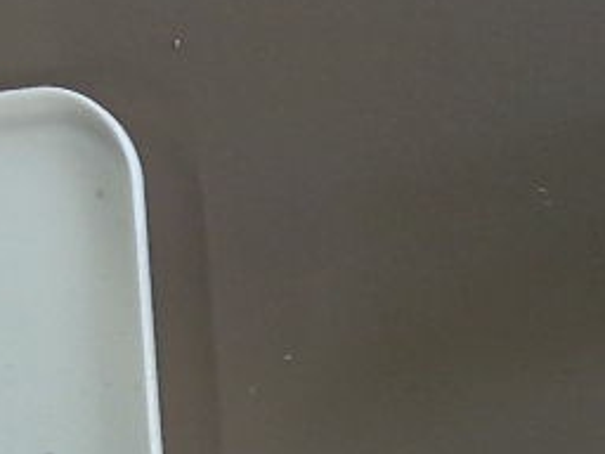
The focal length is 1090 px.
Say the depth of point 270,315. Measure in millimeters.
Answer:
368 mm.
What's the range from the camera to point 554,266 in millimeters?
Answer:
343 mm.
I'd like the distance from the camera to point 100,221. Measure in millimeters.
Answer:
379 mm.
What depth does the camera see point 258,60 at in millimeters?
Answer:
368 mm.
